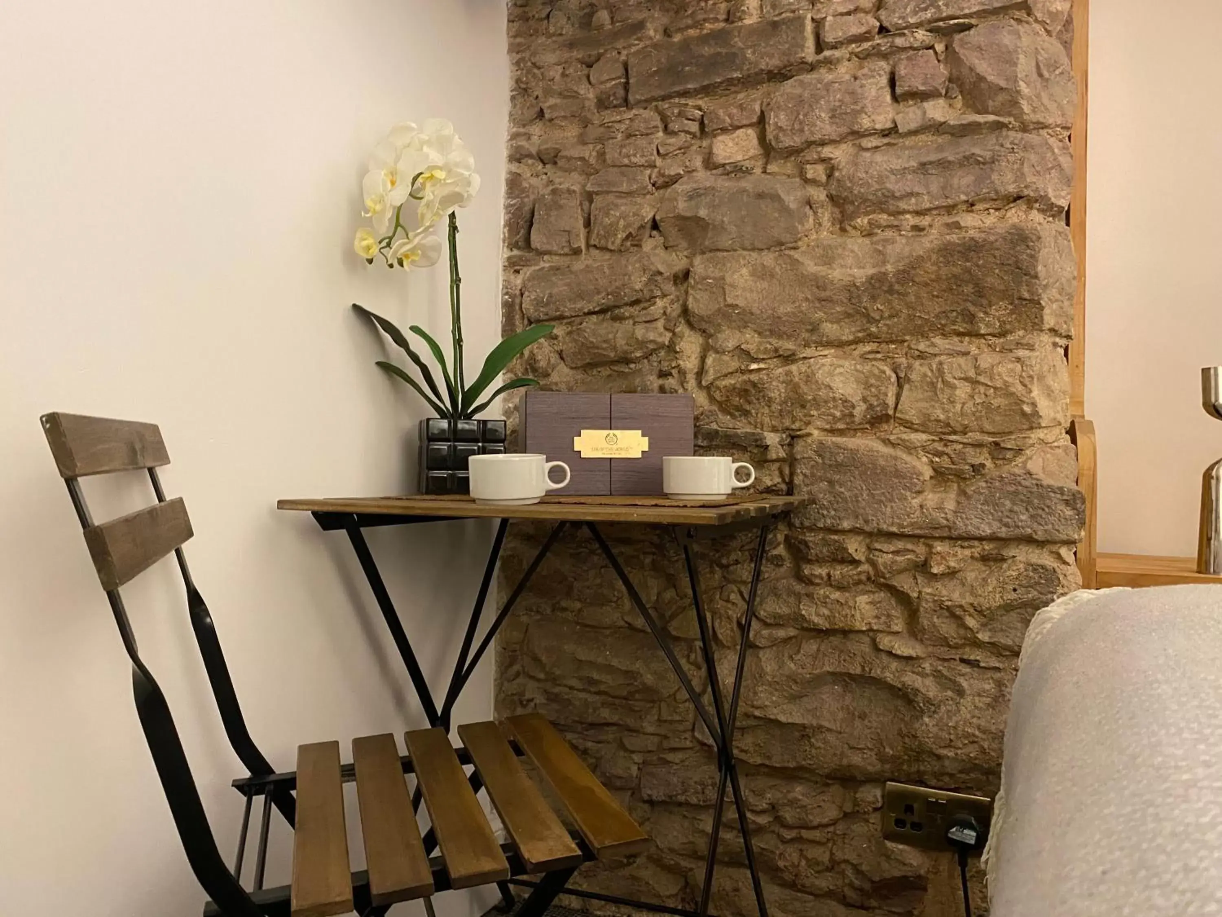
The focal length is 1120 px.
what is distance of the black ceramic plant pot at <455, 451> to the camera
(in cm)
Depth: 150 cm.
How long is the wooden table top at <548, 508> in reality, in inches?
I'd guess 23 in.
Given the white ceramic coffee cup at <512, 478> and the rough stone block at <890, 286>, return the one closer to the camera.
That would be the white ceramic coffee cup.
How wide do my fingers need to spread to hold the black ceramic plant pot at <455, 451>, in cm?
About 11 cm, judging by the image.
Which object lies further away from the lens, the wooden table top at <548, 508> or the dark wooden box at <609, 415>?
The dark wooden box is the more distant one.
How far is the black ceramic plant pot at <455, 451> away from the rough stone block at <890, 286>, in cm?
Looks like 63 cm.
